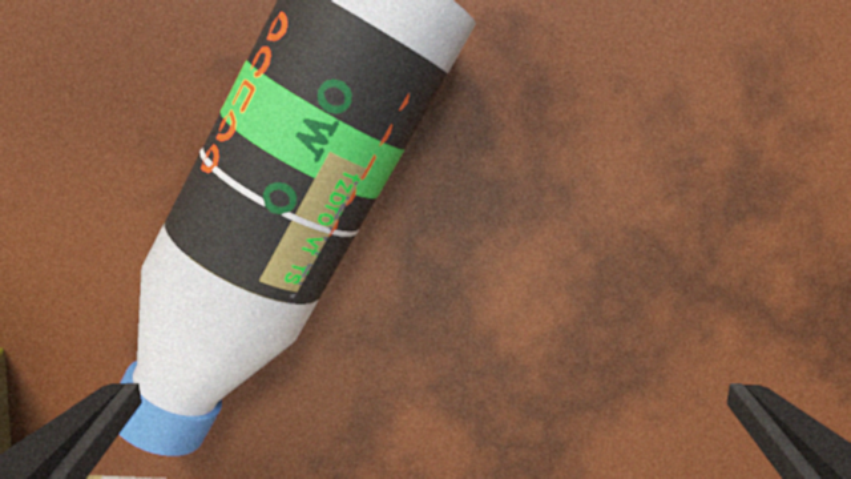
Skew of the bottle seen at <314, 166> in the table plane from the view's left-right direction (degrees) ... 60 degrees
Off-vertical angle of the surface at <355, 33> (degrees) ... 88 degrees
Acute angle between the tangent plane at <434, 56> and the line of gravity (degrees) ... 41 degrees
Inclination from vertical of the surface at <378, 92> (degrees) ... 65 degrees
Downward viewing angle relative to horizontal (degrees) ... 76 degrees
